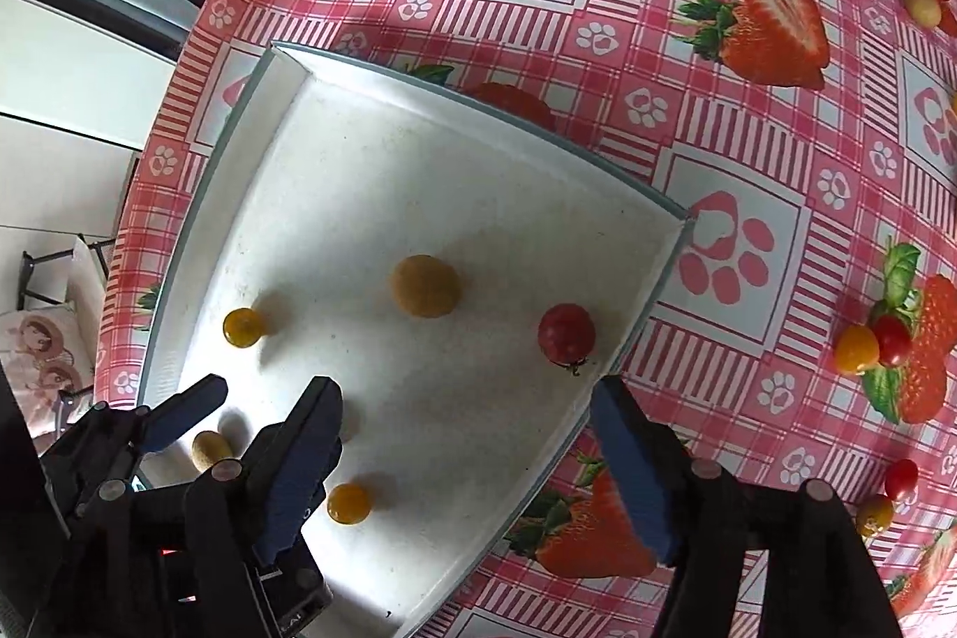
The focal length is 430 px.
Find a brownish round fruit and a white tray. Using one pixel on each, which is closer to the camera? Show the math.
Brownish round fruit: pixel (423, 283), depth ~ 16.2 cm
White tray: pixel (341, 167), depth ~ 20.0 cm
Compare the depths: 16.2 < 20.0
Answer: brownish round fruit
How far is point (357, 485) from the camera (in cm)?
19.1
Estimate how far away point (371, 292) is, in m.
0.192
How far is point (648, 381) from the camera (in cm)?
15.9
